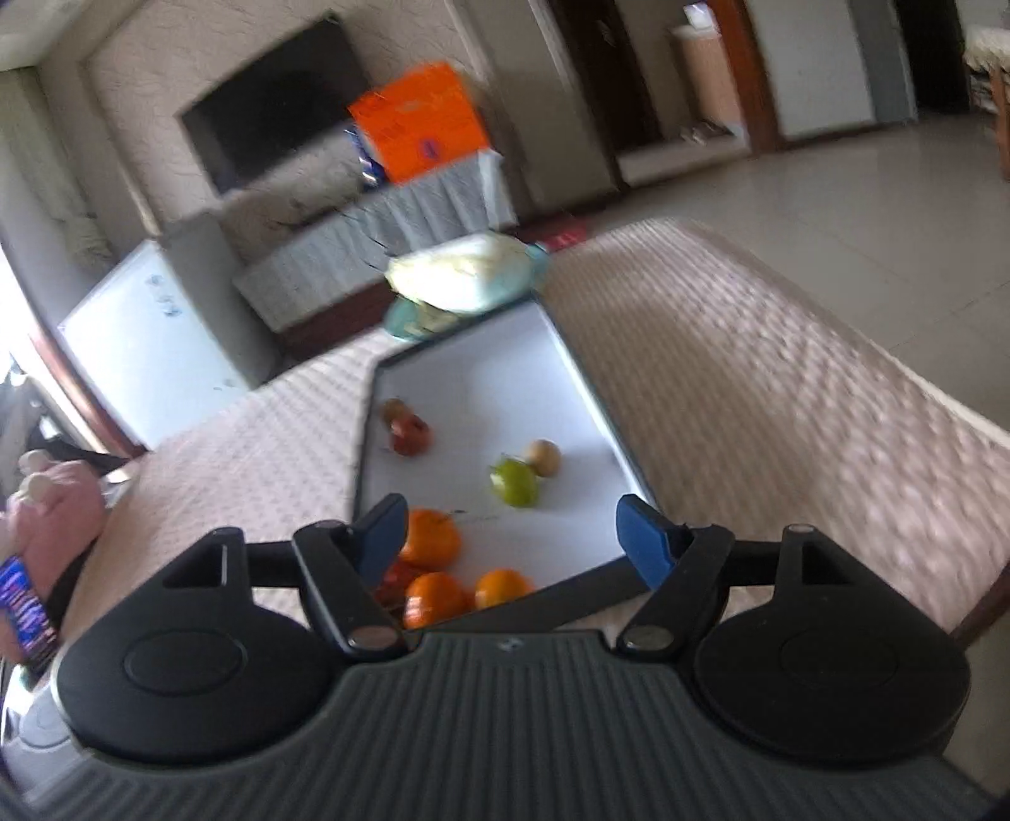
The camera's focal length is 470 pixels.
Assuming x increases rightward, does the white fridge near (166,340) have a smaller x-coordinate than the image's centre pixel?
Yes.

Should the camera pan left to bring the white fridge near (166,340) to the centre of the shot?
Yes.

